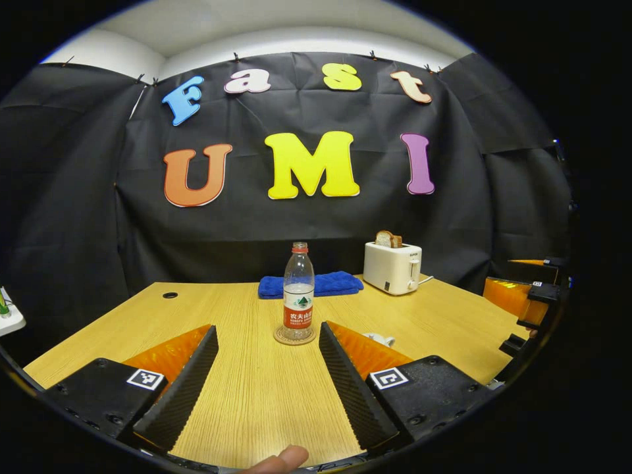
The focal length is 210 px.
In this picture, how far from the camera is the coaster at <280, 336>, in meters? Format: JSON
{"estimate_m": 0.368}

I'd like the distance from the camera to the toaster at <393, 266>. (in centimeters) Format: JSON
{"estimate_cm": 58.9}

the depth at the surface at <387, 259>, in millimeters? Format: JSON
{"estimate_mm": 614}

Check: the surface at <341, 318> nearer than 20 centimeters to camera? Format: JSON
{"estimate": false}

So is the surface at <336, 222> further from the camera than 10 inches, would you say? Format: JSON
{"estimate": true}

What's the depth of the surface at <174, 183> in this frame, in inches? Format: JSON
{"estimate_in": 25.4}

